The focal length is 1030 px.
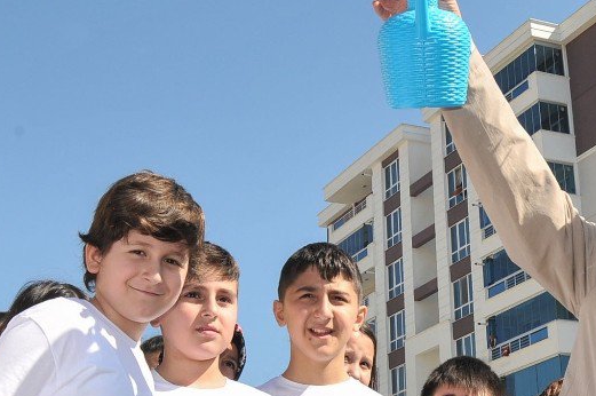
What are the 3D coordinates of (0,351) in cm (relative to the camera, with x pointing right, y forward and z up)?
(-80, 289, -42)

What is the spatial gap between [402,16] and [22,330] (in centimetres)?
138

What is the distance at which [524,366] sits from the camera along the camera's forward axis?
30.0 meters

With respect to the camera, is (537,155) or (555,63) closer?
(537,155)

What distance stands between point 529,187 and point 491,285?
3027cm

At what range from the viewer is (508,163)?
9.46 ft

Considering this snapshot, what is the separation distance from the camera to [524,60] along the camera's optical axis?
3266 cm

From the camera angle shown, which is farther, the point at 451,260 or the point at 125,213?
the point at 451,260

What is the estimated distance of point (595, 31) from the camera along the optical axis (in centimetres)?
3086

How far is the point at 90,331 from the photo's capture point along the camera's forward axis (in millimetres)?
3007

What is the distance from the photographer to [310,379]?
4069mm

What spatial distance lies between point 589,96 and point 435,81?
2945cm

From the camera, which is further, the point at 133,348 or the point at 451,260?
the point at 451,260

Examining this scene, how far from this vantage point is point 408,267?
37588 millimetres

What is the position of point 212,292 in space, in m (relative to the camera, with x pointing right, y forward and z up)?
(-0.32, 3.94, -0.36)

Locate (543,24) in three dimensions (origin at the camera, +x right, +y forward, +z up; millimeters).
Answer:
(7897, 32357, 5575)

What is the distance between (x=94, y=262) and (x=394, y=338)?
35.7 meters

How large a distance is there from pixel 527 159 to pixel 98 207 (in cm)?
139

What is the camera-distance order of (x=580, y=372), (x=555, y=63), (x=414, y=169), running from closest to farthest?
(x=580, y=372), (x=555, y=63), (x=414, y=169)

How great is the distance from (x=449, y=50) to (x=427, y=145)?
36.1m

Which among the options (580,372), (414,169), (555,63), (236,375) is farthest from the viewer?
(414,169)

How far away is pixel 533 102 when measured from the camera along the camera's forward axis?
103 feet

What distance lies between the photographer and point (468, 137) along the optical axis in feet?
9.53
